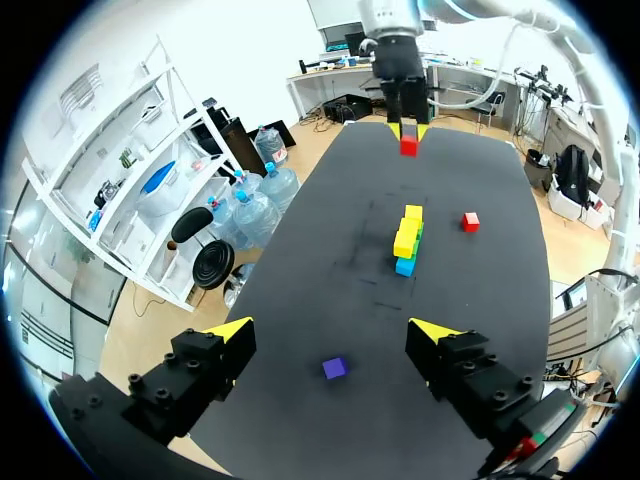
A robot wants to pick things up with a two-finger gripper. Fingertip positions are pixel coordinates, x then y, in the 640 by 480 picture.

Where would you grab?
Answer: [[394, 233], [425, 240]]

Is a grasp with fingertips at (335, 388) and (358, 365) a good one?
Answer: No

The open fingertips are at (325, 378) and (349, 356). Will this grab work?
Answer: Yes

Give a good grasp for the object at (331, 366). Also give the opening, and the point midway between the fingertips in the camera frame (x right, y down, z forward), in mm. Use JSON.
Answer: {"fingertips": [[322, 372], [352, 363]], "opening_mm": 54, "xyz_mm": [13, 206, 309]}

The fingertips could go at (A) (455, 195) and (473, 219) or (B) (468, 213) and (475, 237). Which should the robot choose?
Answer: B

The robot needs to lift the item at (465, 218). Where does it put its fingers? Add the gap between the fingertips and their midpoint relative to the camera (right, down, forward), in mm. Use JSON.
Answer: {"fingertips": [[462, 211], [481, 239]], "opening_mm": 81, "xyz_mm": [312, -43, 385]}

